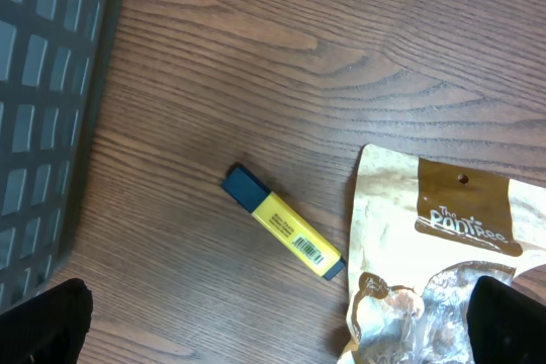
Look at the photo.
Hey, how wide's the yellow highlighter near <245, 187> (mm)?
It measures about 25 mm.
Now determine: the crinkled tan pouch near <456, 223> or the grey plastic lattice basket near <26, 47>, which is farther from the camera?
It's the crinkled tan pouch.
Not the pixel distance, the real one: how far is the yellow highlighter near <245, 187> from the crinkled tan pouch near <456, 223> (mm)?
Best guess: 152 mm.
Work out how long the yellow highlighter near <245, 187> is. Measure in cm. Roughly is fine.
Probably 12 cm.
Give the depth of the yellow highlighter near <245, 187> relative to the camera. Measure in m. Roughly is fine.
It's roughly 0.25 m from the lens.
